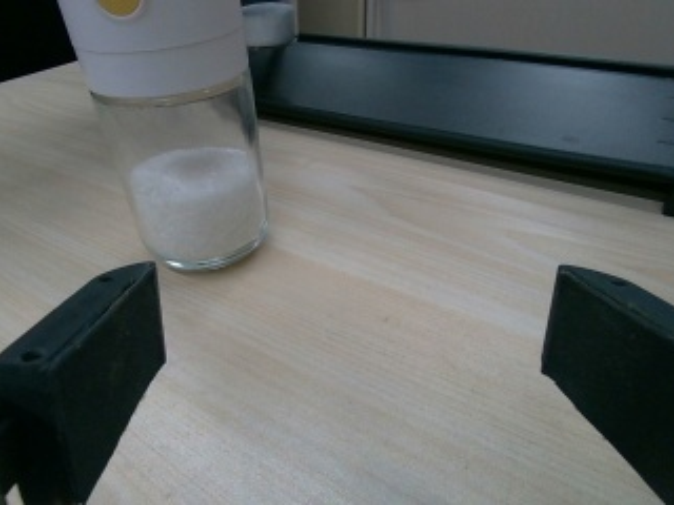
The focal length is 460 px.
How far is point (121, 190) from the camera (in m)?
0.27
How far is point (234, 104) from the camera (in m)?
0.17
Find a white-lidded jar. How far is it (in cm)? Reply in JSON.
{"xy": [163, 51], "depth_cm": 14.1}
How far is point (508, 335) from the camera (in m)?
0.17
